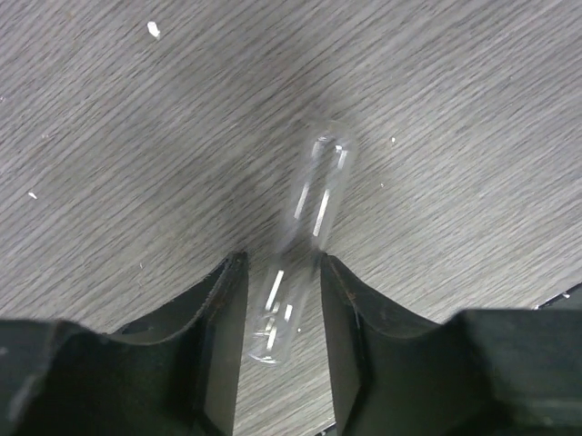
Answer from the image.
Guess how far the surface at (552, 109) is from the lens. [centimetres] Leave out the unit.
13.9
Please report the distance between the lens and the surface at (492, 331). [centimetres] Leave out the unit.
3.4
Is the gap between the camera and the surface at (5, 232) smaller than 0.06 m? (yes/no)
No
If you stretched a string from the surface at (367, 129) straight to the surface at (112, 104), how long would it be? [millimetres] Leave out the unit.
97
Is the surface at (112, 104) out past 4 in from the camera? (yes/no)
Yes
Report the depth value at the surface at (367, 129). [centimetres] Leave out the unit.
13.8
